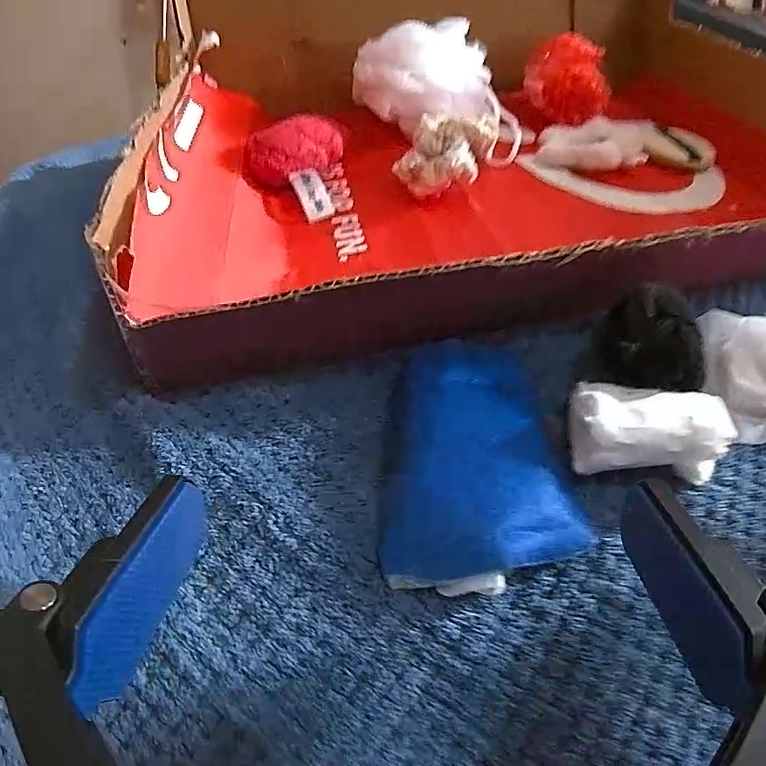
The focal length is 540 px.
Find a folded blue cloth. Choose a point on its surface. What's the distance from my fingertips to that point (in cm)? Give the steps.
Where the fingertips would meet: pixel (407, 473), depth ≈ 13.1 cm
Folded blue cloth: pixel (472, 466), depth ≈ 13.8 cm
Ahead = object depth − fingertip depth = 13.8 − 13.1 = 0.7 cm
Right of the fingertips ≈ 1.7 cm
Down from the fingertips ≈ 0.0 cm
Total distance = √(ahead² + right² + down²) = √(0.7² + 1.7² + 0.0²) = 1.8 cm
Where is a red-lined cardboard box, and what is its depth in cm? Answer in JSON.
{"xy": [502, 292], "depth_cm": 16.7}
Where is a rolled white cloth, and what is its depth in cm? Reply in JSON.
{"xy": [646, 427], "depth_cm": 13.9}
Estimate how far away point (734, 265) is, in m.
0.188
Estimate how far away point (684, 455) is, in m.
0.136
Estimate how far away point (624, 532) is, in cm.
10.6
